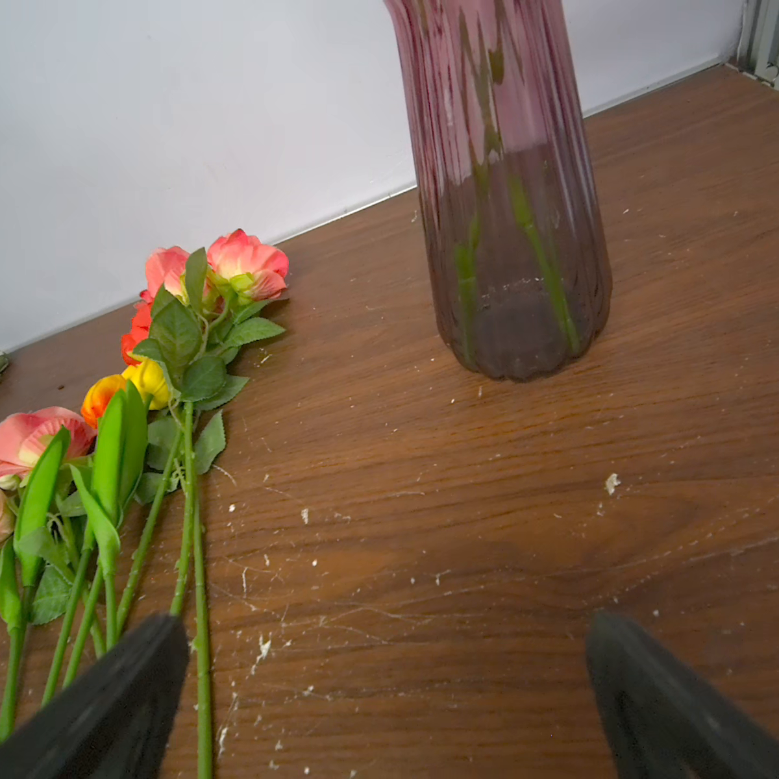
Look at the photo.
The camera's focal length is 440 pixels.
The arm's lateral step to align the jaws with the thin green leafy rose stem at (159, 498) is 15 cm left.
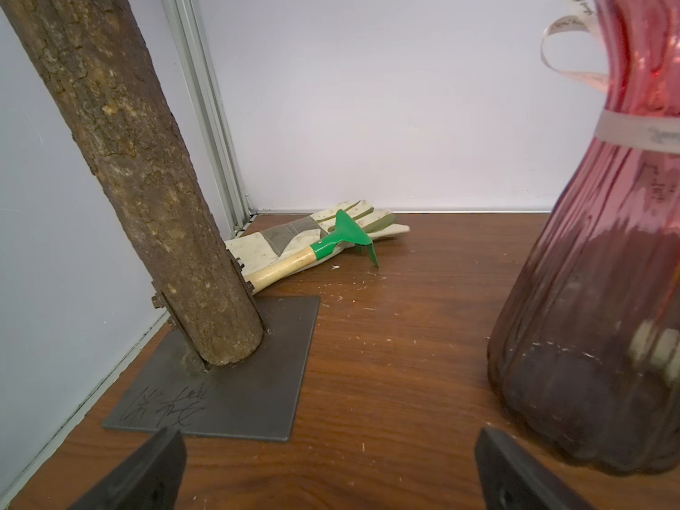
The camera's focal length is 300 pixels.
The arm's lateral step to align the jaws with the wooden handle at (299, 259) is 3 cm left.
